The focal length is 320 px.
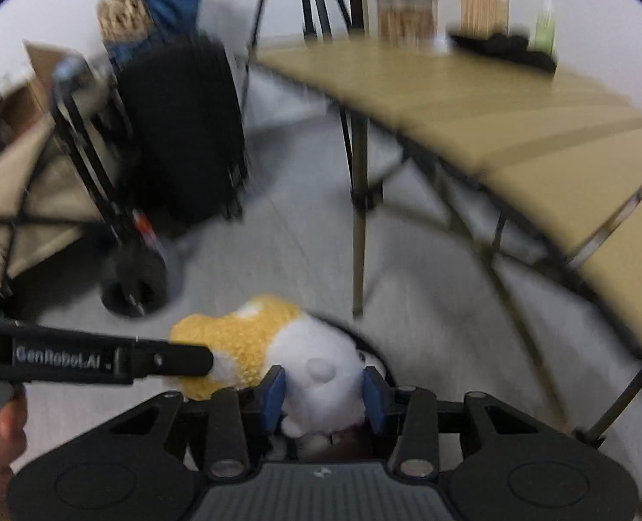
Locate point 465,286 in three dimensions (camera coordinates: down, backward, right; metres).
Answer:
(0.054, -0.673, 0.324)

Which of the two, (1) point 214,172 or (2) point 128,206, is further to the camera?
(1) point 214,172

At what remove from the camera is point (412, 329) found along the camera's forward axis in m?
0.619

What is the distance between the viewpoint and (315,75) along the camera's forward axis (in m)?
0.251

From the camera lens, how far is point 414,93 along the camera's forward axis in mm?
202

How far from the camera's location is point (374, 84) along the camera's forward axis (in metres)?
0.218

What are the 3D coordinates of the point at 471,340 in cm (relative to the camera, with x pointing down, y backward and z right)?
(15.6, -58.4, 30.4)

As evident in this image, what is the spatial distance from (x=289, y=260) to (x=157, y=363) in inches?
25.75

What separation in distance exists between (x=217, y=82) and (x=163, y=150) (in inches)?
8.09

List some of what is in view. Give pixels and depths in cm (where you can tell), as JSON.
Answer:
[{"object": "tan folding table", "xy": [518, 128], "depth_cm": 16.2}, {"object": "folding cart", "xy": [28, 193]}, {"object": "black suitcase", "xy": [184, 132], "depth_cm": 67.5}]

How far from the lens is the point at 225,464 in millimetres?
52

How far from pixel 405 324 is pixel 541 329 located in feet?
1.037

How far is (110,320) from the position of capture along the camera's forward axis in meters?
0.720

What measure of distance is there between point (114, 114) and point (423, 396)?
34.29 inches

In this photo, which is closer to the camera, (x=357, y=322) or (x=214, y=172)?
(x=357, y=322)

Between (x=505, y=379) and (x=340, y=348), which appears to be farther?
(x=505, y=379)

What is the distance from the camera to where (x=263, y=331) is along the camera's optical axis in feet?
0.540

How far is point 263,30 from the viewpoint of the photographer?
2.800 ft
